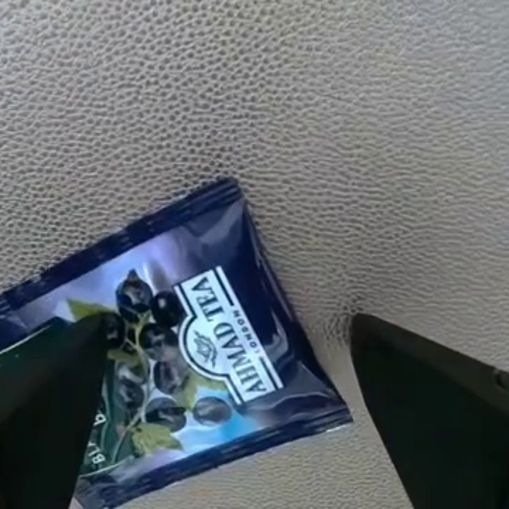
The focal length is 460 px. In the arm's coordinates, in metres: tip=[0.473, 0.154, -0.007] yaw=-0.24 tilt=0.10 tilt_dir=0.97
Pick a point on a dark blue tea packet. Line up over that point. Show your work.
Dark blue tea packet: at (160, 355)
Going straight down, the gripper lands at: (232, 338)
Offset right in the image ≈ -0.017 m
Offset up in the image ≈ -0.001 m
Image right, in the arm's axes = (cos(yaw), sin(yaw)) = (cos(-0.24), sin(-0.24)) = (0.971, -0.238)
Image up, in the arm's axes = (-sin(yaw), cos(yaw)) = (0.238, 0.971)
Move = offset right × image right + offset up × image up = -0.017 × (0.971, -0.238) + (-0.001) × (0.238, 0.971) = (-0.017, 0.003) m
Target = tip + move = (0.473, 0.154) + (-0.017, 0.003) = (0.456, 0.157) m
Length of the move = √((-0.017)² + 0.003²) = 0.017 m
Lined up before the move (within 0.02 m)? 0.017 < 0.02, so yes
